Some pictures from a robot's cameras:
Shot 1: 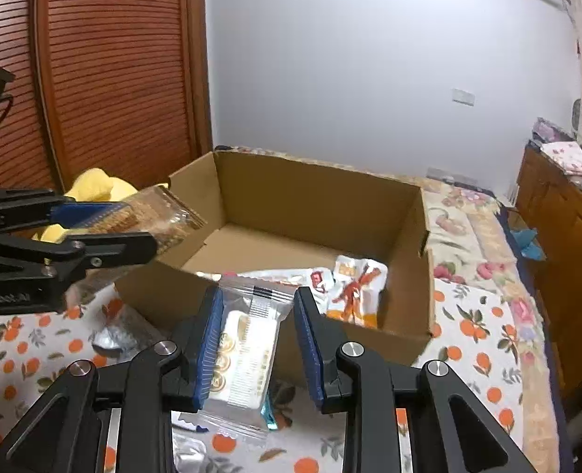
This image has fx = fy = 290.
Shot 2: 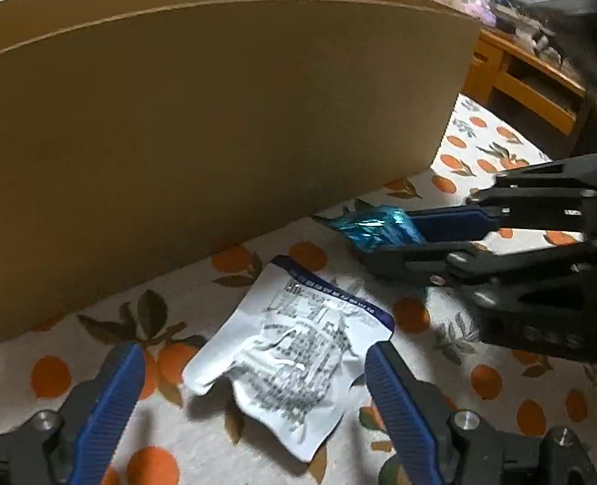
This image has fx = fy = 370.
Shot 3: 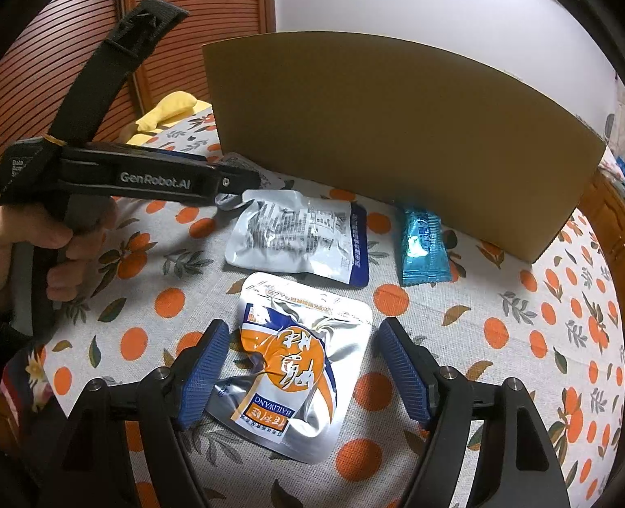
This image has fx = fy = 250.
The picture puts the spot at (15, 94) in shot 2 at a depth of 7.2 centimeters.
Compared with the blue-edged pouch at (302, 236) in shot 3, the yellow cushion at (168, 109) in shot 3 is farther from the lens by 35.0 centimeters.
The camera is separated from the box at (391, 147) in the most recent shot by 15.0 centimeters.
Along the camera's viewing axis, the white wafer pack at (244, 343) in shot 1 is 10.8 centimeters out.
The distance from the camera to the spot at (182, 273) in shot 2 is 17.4 centimeters.
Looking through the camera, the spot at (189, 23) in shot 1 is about 96.3 centimeters away.
